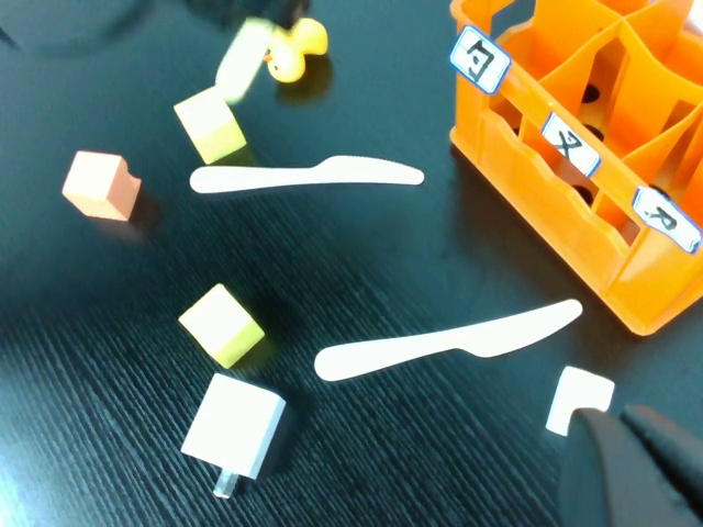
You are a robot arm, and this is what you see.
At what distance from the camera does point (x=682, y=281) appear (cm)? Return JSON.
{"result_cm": 34.4}
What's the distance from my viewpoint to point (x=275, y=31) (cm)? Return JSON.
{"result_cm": 55.0}
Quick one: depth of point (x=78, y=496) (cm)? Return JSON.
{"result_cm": 41.6}
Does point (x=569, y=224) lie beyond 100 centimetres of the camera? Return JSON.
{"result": false}
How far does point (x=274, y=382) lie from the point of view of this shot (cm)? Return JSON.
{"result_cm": 43.1}
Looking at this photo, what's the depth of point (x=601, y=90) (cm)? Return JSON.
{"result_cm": 45.9}
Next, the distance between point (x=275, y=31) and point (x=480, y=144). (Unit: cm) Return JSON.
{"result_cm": 21.2}
